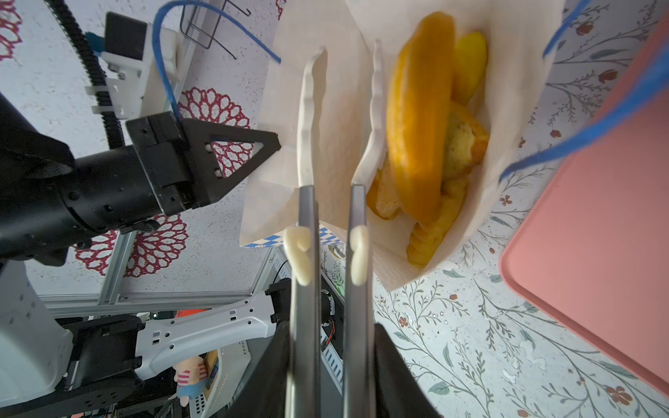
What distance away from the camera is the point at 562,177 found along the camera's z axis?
28.9 centimetres

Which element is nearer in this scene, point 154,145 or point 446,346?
point 154,145

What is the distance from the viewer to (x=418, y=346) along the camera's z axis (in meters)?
0.376

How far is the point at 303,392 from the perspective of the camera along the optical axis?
7.2cm

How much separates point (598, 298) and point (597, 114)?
7.77 inches

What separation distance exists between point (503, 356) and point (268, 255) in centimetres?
63.4

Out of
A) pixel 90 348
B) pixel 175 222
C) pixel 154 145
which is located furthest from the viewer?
pixel 175 222

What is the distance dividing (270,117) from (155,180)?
110 millimetres

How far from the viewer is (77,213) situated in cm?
15.9

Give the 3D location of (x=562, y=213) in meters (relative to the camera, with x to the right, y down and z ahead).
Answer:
(0.278, 0.011, 0.283)

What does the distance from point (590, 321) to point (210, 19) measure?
0.692 meters

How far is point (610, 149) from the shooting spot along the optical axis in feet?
0.870

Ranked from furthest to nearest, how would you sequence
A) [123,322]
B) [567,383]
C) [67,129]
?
[67,129]
[123,322]
[567,383]

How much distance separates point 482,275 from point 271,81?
358 mm

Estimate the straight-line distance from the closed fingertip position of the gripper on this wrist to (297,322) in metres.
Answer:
0.023

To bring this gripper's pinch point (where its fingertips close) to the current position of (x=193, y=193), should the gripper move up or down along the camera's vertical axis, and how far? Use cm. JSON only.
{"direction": "up", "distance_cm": 5.8}

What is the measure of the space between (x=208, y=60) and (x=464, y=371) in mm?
674

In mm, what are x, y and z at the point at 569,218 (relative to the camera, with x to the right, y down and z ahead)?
(282, 17, 278)

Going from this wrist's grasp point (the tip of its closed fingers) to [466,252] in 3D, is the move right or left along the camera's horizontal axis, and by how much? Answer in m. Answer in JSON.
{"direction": "right", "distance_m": 0.204}

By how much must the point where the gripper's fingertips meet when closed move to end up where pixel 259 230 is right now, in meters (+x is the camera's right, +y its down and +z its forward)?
(-0.065, -0.027, 0.118)

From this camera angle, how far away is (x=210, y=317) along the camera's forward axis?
1.213 ft

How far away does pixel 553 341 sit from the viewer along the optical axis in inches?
10.66

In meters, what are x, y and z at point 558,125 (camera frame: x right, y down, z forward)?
(0.296, -0.096, 0.306)

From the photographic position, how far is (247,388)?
0.062 meters

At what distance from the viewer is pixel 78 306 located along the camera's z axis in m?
0.524

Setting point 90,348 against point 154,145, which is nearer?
point 154,145

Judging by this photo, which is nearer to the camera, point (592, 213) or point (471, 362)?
point (592, 213)
